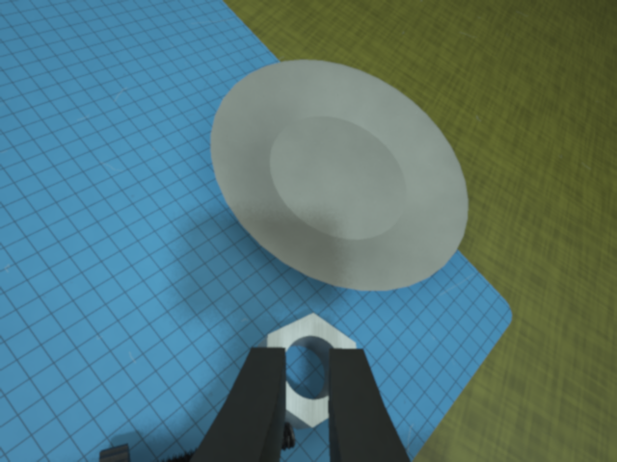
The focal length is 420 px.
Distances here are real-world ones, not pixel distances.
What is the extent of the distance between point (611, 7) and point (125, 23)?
55.4cm

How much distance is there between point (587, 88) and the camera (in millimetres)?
389

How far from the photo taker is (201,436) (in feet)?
0.532

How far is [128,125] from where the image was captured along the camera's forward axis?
0.215m

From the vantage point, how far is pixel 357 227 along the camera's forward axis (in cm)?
22.6

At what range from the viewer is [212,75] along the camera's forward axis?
248 mm

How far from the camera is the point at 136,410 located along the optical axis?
0.522 ft

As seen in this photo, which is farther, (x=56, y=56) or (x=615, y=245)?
(x=615, y=245)

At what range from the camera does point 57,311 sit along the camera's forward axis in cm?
16.6

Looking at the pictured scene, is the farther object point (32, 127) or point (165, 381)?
point (32, 127)

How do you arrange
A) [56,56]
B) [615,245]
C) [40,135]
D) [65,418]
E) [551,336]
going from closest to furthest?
[65,418] → [40,135] → [56,56] → [551,336] → [615,245]

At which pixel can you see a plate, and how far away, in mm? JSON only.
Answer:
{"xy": [338, 175], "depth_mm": 239}

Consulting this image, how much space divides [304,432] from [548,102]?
0.336 metres

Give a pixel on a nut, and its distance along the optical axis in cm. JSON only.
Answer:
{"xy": [318, 344], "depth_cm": 18.1}

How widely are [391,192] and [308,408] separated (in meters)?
0.135

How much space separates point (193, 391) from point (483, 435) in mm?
138

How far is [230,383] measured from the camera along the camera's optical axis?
174 mm

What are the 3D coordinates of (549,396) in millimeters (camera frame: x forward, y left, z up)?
(222, -129, -88)

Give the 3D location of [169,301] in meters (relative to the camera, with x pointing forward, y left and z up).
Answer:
(0.181, 0.061, -0.031)
